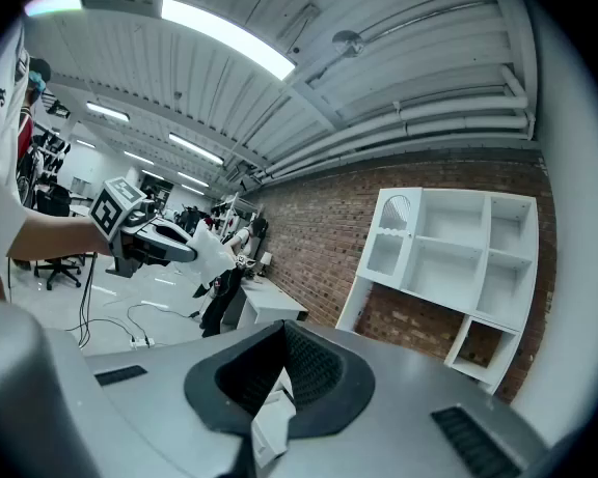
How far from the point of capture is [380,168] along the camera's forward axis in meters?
1.495

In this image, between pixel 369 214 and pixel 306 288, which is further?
pixel 306 288

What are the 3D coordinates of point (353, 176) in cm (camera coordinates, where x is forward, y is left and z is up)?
(173.6, -63.8, 72.5)

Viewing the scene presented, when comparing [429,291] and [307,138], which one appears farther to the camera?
[307,138]

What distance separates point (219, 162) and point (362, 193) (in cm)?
281.6

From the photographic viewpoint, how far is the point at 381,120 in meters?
1.080

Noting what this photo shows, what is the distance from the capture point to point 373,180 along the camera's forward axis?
1521mm

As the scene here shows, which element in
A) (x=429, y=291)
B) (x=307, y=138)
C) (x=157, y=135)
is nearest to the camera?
(x=429, y=291)

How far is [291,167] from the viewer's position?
2373 mm

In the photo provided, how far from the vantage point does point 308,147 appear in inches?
70.61

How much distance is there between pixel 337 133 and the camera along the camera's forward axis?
1430 mm

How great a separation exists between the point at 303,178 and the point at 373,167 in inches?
47.98

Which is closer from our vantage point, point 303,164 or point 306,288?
point 306,288

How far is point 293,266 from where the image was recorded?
201.4 centimetres

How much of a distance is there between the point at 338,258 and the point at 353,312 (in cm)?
58.1

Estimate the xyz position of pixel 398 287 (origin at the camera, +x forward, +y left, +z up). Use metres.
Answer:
(0.797, -0.567, -0.271)

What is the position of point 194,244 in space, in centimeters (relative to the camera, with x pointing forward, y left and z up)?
(23.3, 17.6, -0.8)

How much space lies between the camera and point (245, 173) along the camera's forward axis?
3.378 metres

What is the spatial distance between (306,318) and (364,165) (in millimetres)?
1832

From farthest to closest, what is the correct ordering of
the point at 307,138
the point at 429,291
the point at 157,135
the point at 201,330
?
the point at 157,135, the point at 307,138, the point at 201,330, the point at 429,291

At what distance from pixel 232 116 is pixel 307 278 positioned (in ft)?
8.594

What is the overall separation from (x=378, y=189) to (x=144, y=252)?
5.622 feet

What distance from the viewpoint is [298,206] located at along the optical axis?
2353mm
